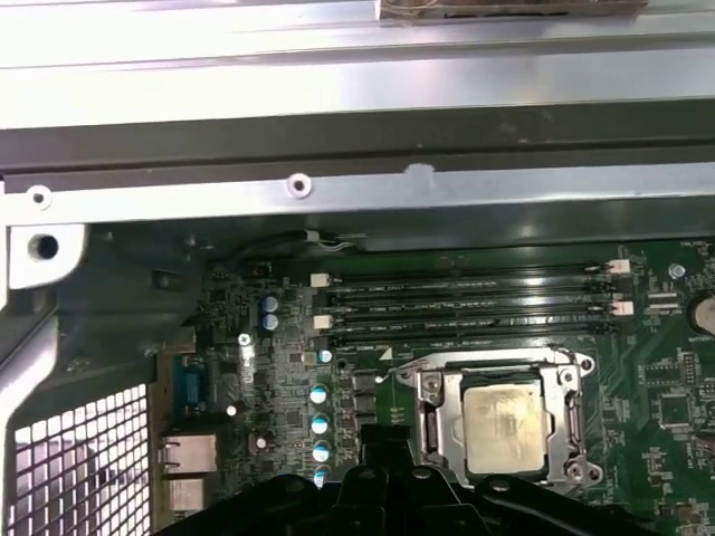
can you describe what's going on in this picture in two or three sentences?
it's a look down into an open metal case with a green circuit board inside, including a processor in a metal frame and a row of long memory slots above it. a dark gripper reaches in from the bottom edge, and there's a bright metal grid at the lower left. shiny metal rails run across the top of the view.
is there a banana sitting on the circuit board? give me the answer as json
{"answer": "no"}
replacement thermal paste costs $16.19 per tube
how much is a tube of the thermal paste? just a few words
$16.19 per tube
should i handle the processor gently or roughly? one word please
gently
How far does the camera sit from the point located at (430,422)?
About 22.2 cm.
